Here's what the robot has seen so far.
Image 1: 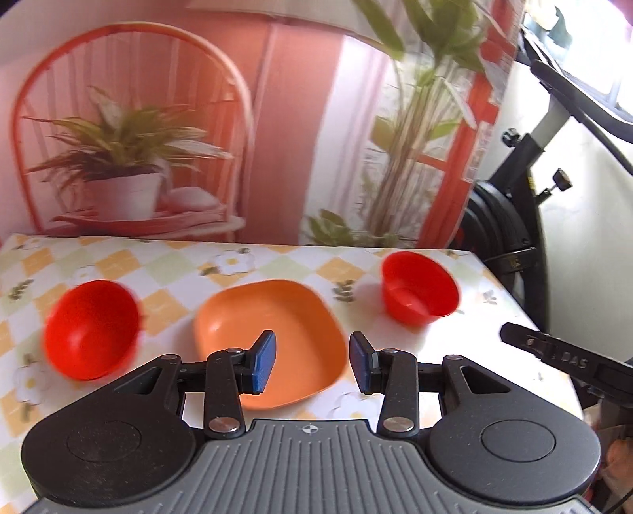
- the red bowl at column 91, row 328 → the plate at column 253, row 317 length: 19 centimeters
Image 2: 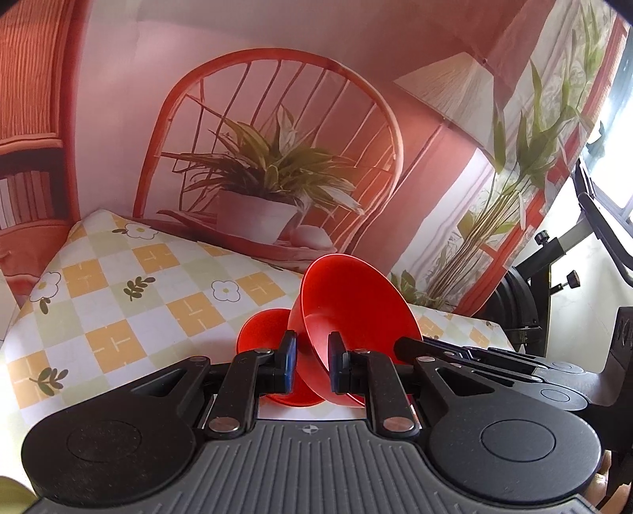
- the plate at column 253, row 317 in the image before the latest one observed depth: 33 centimeters
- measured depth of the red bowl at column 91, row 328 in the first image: 26 centimeters
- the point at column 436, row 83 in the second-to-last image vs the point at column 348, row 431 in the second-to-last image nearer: the point at column 348, row 431 in the second-to-last image
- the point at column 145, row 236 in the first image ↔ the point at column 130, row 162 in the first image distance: 14 centimeters
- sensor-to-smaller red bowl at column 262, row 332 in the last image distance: 32 centimeters
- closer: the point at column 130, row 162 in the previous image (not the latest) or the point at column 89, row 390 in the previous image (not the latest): the point at column 89, row 390 in the previous image (not the latest)
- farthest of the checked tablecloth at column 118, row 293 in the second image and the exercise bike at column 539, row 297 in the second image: the exercise bike
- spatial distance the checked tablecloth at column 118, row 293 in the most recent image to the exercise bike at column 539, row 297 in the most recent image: 104 centimeters
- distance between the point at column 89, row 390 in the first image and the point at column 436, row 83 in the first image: 68 centimeters
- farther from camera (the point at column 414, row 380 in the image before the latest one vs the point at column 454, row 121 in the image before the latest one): the point at column 454, row 121 in the image before the latest one
